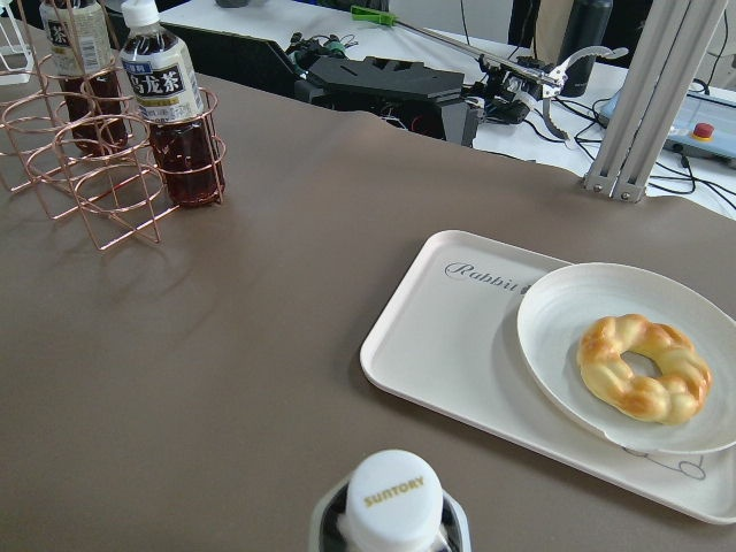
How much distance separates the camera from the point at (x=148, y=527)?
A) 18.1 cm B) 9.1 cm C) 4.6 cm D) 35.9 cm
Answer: D
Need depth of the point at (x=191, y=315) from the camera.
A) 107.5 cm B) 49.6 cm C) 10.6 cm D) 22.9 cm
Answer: B
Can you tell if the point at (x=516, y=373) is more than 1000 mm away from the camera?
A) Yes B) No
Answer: B
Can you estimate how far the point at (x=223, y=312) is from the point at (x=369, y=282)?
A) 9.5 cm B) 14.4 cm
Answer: B
